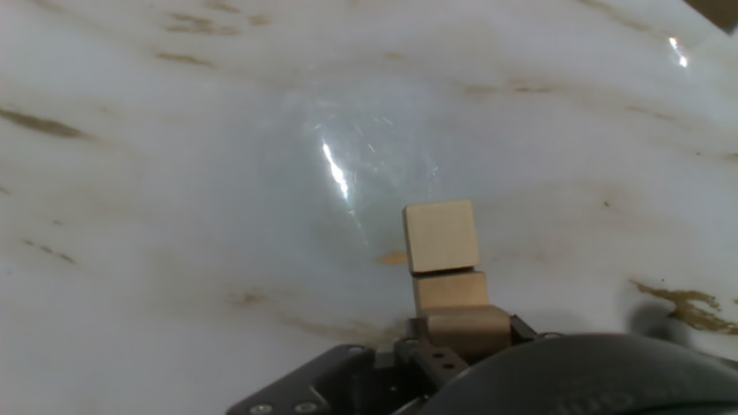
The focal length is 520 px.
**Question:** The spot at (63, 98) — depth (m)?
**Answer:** around 0.263m

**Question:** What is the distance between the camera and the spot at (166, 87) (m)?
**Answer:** around 0.263m

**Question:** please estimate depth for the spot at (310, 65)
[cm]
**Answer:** around 26.3cm

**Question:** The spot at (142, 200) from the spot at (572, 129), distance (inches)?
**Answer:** around 8.5in

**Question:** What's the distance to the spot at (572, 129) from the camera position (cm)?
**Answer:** around 25.9cm

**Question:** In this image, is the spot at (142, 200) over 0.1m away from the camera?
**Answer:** yes

